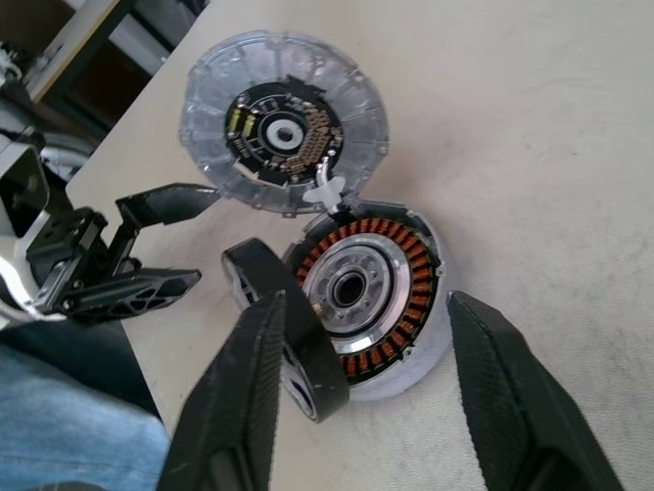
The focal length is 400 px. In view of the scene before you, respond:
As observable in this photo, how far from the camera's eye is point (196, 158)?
173 millimetres

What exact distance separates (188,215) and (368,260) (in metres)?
0.138

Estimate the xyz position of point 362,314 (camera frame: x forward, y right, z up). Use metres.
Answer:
(0.165, 0.016, -0.031)

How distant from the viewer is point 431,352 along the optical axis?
0.526 feet

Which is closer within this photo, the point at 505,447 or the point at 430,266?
the point at 505,447

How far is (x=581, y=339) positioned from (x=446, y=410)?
0.058m

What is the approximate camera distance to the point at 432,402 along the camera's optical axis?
0.550ft

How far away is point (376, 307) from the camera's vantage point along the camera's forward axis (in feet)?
0.535

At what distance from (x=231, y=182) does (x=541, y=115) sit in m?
0.151

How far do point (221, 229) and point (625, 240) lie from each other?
0.796ft

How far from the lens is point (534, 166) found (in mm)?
185

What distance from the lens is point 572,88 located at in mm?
192

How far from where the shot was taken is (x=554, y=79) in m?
0.200

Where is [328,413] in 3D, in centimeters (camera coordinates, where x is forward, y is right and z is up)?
(14.2, 0.2, -6.1)

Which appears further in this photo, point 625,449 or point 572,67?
point 572,67

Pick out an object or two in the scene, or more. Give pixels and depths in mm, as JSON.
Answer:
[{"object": "motor housing", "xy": [380, 294], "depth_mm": 165}, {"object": "lid", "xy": [285, 122], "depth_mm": 167}]

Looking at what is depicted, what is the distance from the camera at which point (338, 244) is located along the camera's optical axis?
19.0 cm

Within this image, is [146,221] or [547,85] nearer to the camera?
[547,85]
